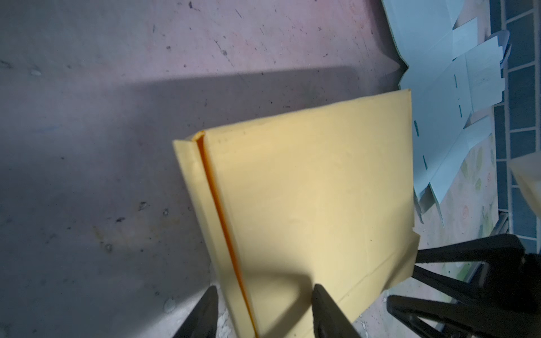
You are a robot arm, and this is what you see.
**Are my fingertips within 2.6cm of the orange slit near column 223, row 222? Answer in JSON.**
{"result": false}

